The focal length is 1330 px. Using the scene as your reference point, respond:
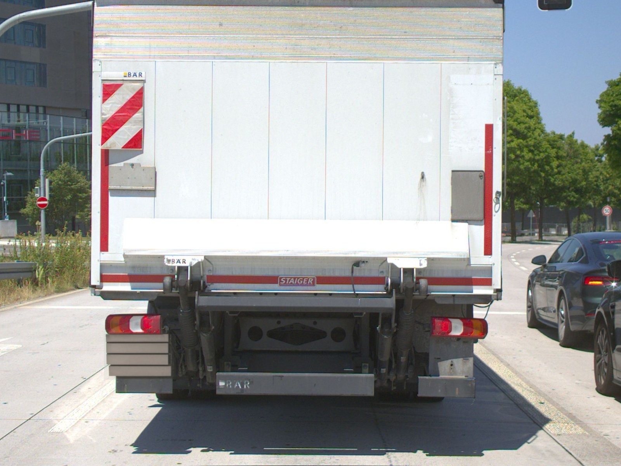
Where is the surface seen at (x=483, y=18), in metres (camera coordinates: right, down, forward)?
(1.03, -1.27, 7.94)

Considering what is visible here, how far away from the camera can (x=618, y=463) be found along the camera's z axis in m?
8.51

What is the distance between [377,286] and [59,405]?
392 cm

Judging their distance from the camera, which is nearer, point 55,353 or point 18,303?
point 55,353

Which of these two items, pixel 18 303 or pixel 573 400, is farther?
pixel 18 303

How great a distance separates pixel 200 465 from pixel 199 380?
562 mm

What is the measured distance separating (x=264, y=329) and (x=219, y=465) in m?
0.89

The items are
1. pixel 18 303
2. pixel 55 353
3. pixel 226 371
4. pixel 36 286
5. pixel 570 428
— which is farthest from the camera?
pixel 36 286

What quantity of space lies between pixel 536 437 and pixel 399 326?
1426 mm

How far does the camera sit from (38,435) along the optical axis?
9.30 metres

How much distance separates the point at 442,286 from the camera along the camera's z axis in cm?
800

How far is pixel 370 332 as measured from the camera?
8416 mm

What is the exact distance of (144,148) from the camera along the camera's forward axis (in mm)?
7959

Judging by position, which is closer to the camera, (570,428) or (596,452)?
(596,452)

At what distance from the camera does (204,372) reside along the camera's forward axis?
846 cm

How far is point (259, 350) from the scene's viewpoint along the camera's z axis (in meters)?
8.47

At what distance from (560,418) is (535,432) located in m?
0.72

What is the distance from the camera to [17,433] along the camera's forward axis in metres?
9.39

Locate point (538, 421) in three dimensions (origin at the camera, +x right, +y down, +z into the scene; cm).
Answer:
(174, 142, 1014)

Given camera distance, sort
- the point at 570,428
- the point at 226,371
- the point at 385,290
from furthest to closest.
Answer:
the point at 570,428, the point at 226,371, the point at 385,290

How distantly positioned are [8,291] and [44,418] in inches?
567

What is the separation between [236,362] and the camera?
8.48 meters

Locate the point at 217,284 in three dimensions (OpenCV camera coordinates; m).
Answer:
(-0.56, 0.31, 8.02)
